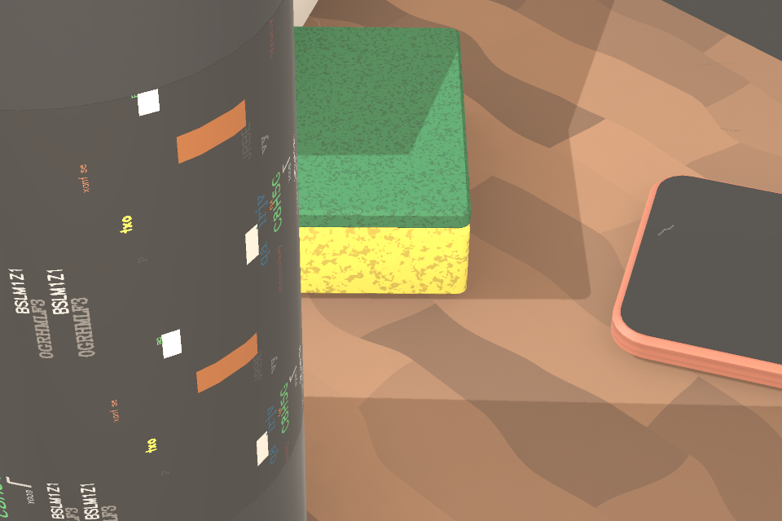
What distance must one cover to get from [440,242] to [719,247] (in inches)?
3.22

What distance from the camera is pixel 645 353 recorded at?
1.502ft

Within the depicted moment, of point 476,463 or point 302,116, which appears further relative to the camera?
point 302,116

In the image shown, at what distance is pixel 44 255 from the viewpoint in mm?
301

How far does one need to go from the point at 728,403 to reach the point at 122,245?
0.667ft

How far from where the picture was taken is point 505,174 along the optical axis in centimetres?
52.1

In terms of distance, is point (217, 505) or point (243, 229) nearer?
point (243, 229)

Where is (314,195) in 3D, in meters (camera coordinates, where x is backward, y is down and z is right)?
(-0.463, -0.017, -0.021)

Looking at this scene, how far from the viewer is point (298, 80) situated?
50.3 centimetres

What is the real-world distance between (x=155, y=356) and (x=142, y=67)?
0.212 feet

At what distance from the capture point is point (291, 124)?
1.078 feet

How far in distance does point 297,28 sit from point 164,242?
0.228 metres

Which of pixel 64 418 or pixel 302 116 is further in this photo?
pixel 302 116

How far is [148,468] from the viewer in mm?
342

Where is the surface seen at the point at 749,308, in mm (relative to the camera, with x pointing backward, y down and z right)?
(-465, 13, 97)

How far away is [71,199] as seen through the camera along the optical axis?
294 millimetres

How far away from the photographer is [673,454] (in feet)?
1.427

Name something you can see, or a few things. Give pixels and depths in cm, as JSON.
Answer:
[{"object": "sponge", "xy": [381, 160], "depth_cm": 47.5}]
